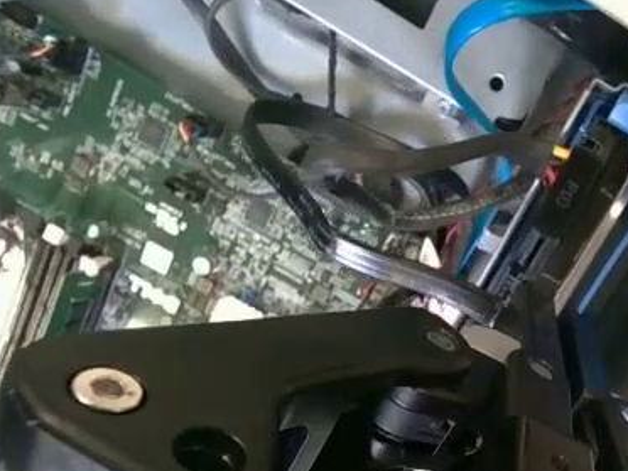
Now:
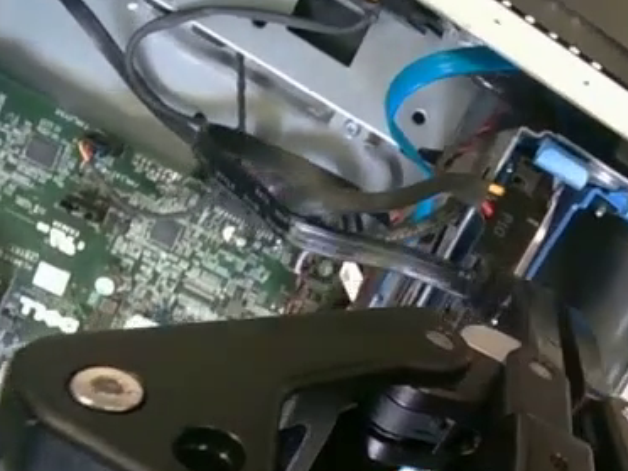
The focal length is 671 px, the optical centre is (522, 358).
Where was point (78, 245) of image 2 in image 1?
[181, 225]
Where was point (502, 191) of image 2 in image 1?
[568, 155]
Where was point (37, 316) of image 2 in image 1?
[144, 294]
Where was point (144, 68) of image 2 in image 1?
[247, 50]
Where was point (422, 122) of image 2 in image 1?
[500, 88]
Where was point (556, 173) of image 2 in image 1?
out of view
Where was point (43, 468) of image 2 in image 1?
on the gripper
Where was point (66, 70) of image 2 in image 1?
[177, 54]
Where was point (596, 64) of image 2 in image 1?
out of view
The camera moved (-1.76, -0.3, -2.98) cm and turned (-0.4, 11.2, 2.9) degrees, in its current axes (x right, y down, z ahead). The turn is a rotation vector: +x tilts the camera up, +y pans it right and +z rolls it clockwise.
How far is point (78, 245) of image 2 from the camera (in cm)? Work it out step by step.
In image 1: (181, 225)
Lens distortion: small
Without the rotation = (181, 225) rotated by (0.4, -11.2, -2.9) degrees = (-13, 225)
Parallax in x = -13 − 78 = -91 px
Pixels from centre = -13 − 522 = -535 px
Depth = (focal length × move right − pixels from centre × move ahead) / parallax = (671 × (-1.76) − (-535) × (-2.98)) / (-91) = (-1180.96 − 1594.3) / (-91) = -2775.26 / (-91) = 30.5 cm
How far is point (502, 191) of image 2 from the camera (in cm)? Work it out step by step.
In image 1: (568, 155)
Lens distortion: small
Without the rotation = (568, 155) rotated by (0.4, -11.2, -2.9) degrees = (426, 150)
Parallax in x = 426 − 502 = -76 px
Pixels from centre = 426 − 522 = -96 px
Depth = (focal length × move right − pixels from centre × move ahead) / parallax = (671 × (-1.76) − (-96) × (-2.98)) / (-76) = (-1180.96 − 286.08) / (-76) = -1467.04 / (-76) = 19.3 cm
